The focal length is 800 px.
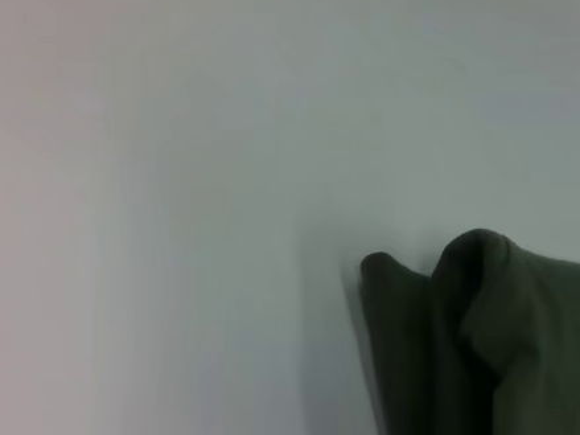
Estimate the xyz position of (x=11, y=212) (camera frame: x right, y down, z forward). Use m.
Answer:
(-0.072, -0.001, 0.214)

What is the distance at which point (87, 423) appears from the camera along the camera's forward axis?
0.632 feet

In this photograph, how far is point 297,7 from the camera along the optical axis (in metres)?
0.338

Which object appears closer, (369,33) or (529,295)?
(529,295)

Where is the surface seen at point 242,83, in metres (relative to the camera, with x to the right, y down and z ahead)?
(-0.017, -0.048, 0.291)

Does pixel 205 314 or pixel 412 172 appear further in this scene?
pixel 412 172

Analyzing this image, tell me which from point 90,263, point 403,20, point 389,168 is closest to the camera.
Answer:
point 90,263

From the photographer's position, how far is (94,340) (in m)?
0.205

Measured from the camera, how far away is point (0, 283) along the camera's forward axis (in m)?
0.202

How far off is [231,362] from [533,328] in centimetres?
9.0

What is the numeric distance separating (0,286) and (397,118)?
0.182m

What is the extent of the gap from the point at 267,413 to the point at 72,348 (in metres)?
0.054

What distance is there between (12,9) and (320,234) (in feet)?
0.383

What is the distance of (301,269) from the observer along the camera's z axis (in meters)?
0.255

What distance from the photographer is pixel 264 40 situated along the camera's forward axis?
1.025 ft

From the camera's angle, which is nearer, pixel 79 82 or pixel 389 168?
pixel 79 82

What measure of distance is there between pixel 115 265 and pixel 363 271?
8.3 centimetres

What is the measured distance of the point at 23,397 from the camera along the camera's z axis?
19.0cm

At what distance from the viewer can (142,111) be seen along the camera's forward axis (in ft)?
0.843

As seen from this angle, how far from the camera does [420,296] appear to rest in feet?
0.838

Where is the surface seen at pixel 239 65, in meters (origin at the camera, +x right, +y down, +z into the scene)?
(-0.018, -0.055, 0.296)

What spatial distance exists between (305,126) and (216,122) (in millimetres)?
39

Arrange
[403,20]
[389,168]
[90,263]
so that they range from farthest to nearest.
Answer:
[403,20] > [389,168] > [90,263]
